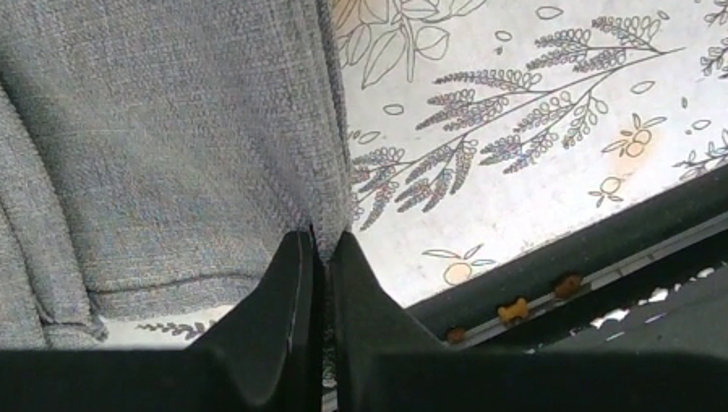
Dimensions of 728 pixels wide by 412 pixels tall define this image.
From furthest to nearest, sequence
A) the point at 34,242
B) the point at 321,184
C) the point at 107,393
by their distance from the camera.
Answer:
the point at 34,242, the point at 321,184, the point at 107,393

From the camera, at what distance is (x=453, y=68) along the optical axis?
0.18m

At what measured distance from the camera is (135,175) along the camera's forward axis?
0.18 m

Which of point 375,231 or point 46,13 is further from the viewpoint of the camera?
point 375,231

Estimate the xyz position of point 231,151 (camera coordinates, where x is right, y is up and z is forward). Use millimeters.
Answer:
(-33, 14, 173)

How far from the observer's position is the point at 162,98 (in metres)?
0.17

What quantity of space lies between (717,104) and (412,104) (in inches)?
3.52

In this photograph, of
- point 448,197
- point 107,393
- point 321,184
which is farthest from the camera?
point 448,197

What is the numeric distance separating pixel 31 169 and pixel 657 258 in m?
0.19

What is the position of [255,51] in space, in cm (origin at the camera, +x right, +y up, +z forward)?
(-2.5, 3.5, 15.5)

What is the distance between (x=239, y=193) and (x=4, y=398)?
15.0 cm

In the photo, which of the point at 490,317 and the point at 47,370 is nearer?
the point at 47,370

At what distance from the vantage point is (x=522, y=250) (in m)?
0.22

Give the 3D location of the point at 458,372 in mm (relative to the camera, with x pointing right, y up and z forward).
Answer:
(4, -8, 34)

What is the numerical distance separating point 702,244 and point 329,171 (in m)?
0.14

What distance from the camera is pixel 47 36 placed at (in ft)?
0.52

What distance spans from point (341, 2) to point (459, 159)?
0.185ft

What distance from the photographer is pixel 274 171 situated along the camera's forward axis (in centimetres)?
16.9

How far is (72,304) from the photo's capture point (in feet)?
0.62

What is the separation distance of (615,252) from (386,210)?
76 millimetres

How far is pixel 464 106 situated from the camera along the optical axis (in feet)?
0.62

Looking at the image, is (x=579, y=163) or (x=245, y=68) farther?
(x=579, y=163)

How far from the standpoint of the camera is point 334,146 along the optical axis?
0.16m
